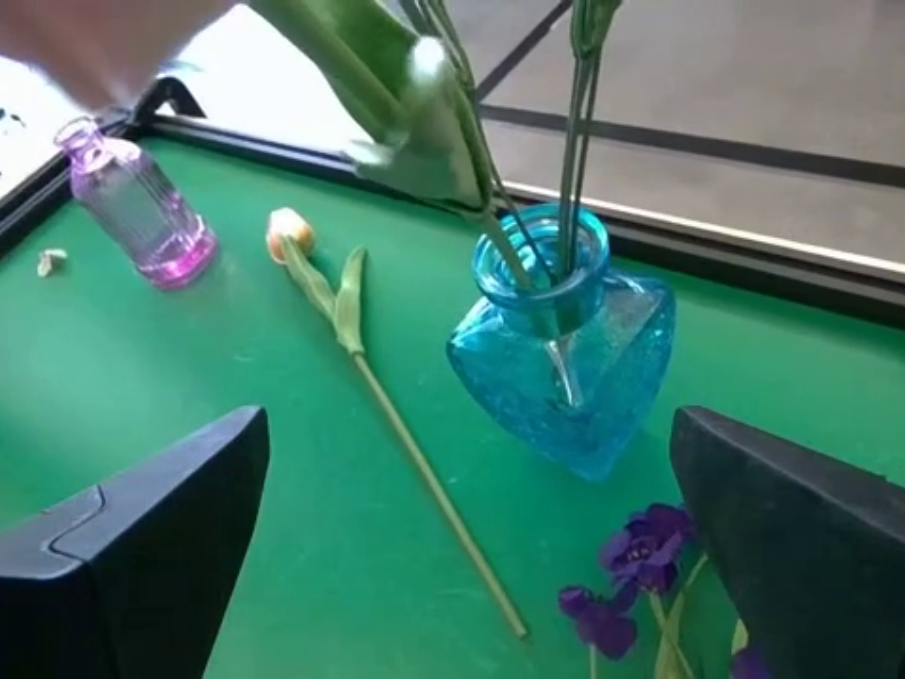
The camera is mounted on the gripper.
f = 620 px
What depth does the camera see the pink vase seen at 136,204 at? I need it in cm. Just the number.
42.9
Next, the distance between the blue vase seen at 568,359 and the pink vase seen at 136,204. I need it in cm. Just the number.
34.9
What's the minimum gripper opening that fits around the pink vase seen at 136,204? I need it in cm. Just the number.
6.0
